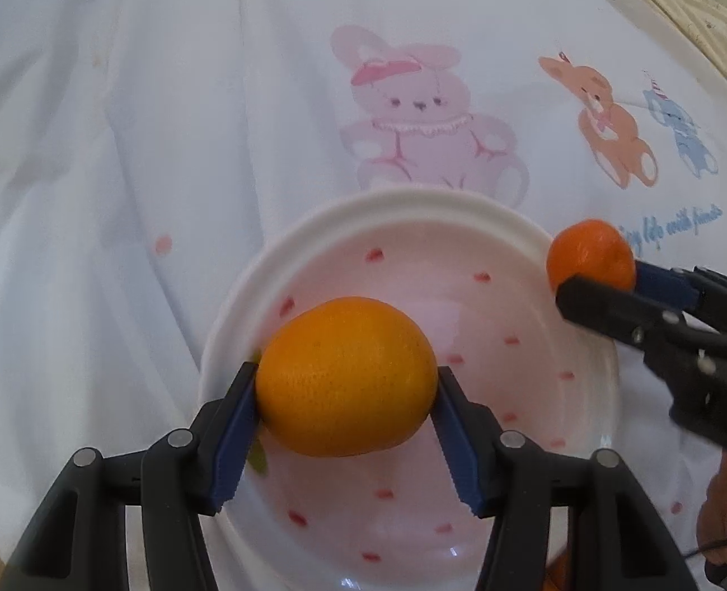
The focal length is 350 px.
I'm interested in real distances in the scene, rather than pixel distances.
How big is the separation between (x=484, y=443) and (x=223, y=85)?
217 millimetres

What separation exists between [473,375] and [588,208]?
134mm

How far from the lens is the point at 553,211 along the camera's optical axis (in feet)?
0.59

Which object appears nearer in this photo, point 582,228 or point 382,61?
point 582,228

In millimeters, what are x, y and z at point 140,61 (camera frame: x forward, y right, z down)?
(158, -151, -160)

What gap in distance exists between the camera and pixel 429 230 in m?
0.16

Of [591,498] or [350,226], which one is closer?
[591,498]

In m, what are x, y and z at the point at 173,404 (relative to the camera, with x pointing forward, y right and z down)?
(0.125, -0.080, 0.047)

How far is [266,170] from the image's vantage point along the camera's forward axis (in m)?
0.16

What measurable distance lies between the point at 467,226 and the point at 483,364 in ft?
0.22

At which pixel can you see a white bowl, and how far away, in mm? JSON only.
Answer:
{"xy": [416, 205], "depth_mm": 157}

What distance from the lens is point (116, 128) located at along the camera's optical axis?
14.8cm

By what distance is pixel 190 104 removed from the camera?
0.16 m

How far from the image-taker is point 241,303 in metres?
0.13

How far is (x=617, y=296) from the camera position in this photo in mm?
100

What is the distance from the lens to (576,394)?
0.15m

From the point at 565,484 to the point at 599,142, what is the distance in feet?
0.81

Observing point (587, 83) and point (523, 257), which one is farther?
point (587, 83)
